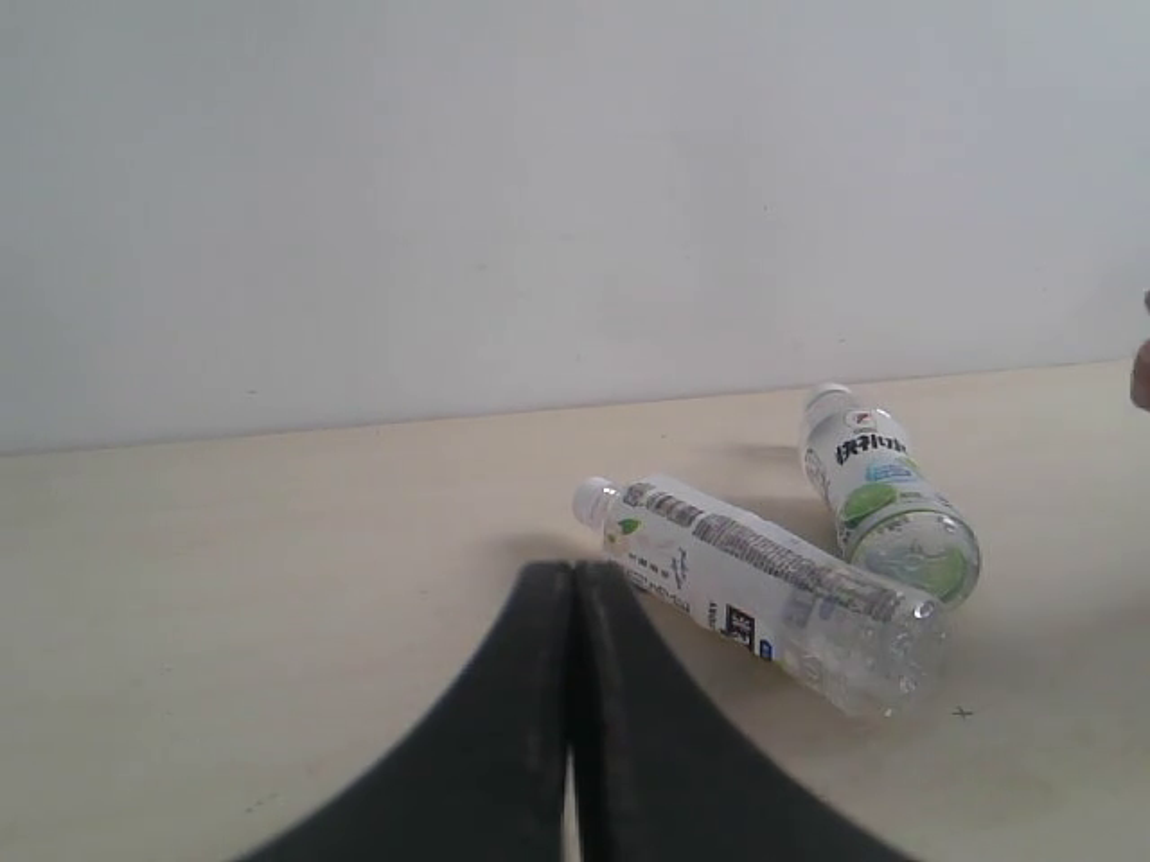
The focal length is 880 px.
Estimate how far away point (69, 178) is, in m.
0.57
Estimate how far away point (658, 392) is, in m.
0.76
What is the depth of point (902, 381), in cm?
81.1
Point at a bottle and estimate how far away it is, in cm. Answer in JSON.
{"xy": [859, 636], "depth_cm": 36.3}
